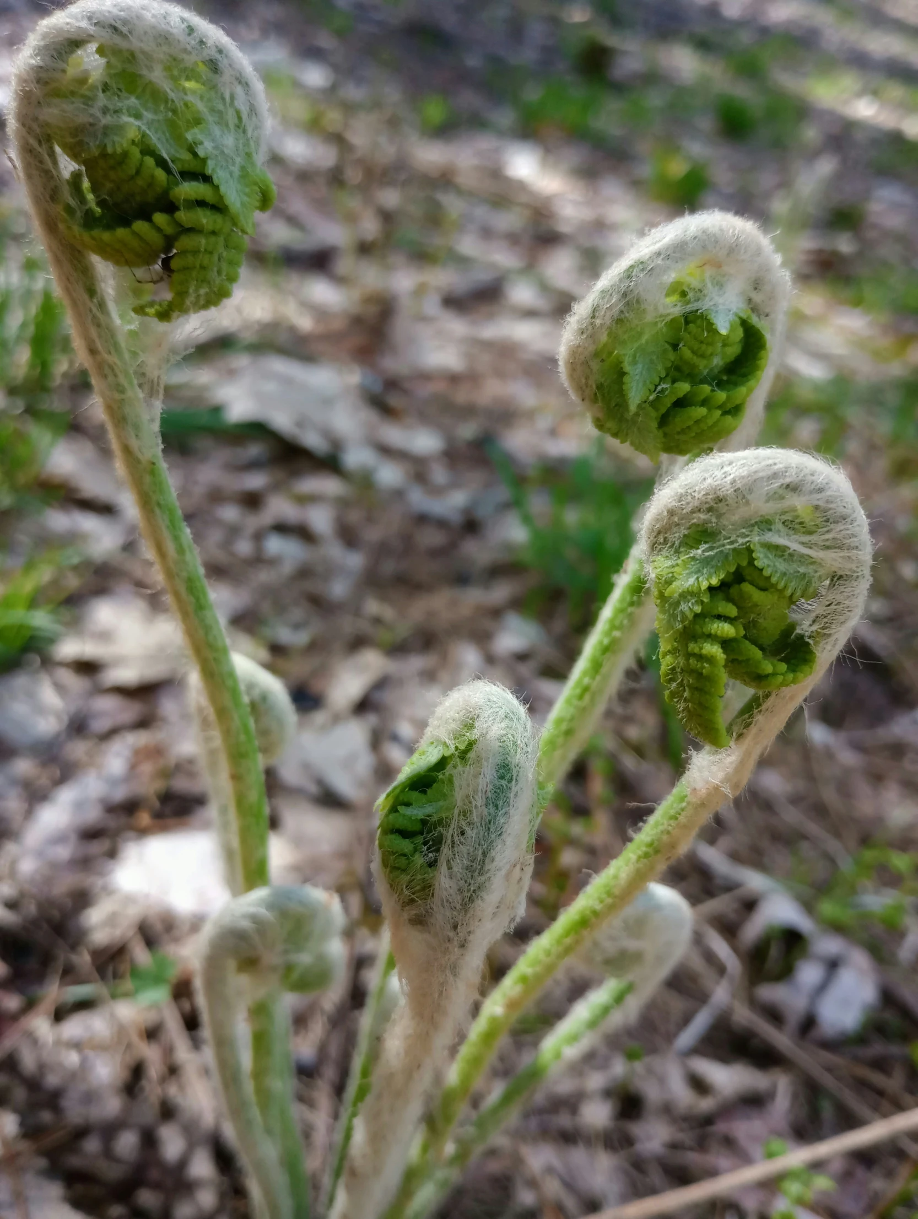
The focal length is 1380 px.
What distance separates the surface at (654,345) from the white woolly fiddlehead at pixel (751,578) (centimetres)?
4.3cm.
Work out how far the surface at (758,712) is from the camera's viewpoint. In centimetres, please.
18.5cm.
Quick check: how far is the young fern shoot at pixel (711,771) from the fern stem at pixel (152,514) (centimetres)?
9.0cm.
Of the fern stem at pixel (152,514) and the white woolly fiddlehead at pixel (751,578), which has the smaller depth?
The white woolly fiddlehead.
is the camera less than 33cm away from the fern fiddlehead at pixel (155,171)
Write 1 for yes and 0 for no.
1
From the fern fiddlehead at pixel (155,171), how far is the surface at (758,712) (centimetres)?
10.5cm.
